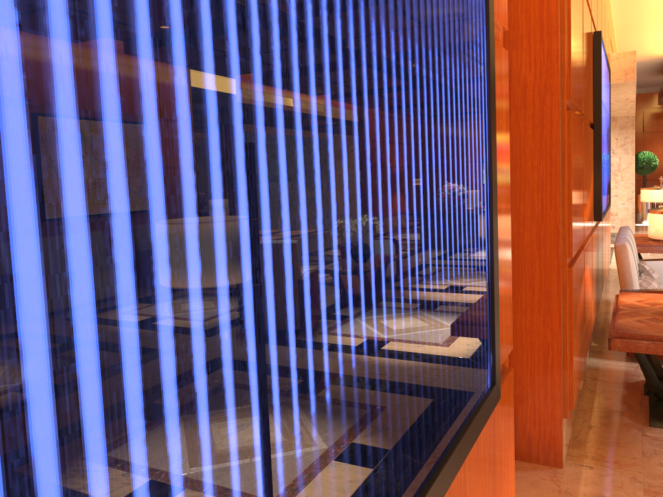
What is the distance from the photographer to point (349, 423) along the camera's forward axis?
505 mm

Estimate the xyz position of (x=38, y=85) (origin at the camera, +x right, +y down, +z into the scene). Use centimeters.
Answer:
(-12, -6, 24)

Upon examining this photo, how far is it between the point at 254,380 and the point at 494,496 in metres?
1.11

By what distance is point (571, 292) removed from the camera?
2.95 m

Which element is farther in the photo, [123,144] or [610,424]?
[610,424]

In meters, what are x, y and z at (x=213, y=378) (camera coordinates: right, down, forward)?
(-0.07, 0.09, 0.34)

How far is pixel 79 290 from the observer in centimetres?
26

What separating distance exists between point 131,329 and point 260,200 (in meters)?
0.13

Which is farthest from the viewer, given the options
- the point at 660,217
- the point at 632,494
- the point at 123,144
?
the point at 660,217

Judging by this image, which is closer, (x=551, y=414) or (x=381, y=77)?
(x=381, y=77)

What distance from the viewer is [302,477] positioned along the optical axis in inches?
17.1

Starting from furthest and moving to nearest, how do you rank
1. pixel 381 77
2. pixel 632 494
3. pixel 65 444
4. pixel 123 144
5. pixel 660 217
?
1. pixel 660 217
2. pixel 632 494
3. pixel 381 77
4. pixel 123 144
5. pixel 65 444

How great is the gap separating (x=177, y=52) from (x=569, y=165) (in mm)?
2894

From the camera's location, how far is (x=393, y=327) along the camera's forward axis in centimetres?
60

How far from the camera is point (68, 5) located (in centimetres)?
25

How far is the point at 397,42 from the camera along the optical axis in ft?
1.99

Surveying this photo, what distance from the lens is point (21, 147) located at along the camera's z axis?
234mm

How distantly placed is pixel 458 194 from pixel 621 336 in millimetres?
2925

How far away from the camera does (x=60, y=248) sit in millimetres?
250

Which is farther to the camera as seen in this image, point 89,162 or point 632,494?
point 632,494

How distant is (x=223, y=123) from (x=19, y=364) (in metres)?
0.18

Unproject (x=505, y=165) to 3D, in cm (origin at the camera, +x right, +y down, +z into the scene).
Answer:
(42, -15, 138)

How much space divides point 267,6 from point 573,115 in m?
2.93
